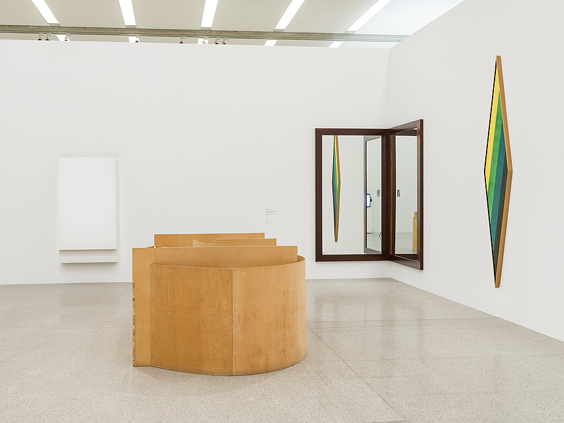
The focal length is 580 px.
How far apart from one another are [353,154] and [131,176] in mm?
3247

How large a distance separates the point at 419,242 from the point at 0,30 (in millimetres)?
8395

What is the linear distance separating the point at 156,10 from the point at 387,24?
417cm

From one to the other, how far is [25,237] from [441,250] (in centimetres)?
565

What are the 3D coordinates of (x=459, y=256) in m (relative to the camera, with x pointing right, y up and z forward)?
(2.00, -0.51, 6.51)

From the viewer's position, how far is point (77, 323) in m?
5.42

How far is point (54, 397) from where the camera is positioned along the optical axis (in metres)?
3.39

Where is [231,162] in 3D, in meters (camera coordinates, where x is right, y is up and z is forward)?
(-0.75, 0.72, 8.44)

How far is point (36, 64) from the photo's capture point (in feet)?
26.6

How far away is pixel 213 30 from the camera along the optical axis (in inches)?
420

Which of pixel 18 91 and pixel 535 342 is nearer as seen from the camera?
pixel 535 342

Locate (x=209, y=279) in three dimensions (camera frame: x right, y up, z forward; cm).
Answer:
(-47, -45, 380)

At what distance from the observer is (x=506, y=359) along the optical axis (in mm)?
4183

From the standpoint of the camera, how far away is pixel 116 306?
630 centimetres

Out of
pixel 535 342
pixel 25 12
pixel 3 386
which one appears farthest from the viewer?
pixel 25 12

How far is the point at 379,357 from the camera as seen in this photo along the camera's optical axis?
4.22 m

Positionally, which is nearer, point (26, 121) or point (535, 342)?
point (535, 342)

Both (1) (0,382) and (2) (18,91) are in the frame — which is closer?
(1) (0,382)

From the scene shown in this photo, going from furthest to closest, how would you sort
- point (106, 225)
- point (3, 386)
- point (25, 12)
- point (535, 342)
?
point (25, 12)
point (106, 225)
point (535, 342)
point (3, 386)

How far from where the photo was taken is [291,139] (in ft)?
28.0

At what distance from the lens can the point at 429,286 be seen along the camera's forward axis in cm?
728

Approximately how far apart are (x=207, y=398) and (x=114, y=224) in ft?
16.9

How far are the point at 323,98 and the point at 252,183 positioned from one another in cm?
167
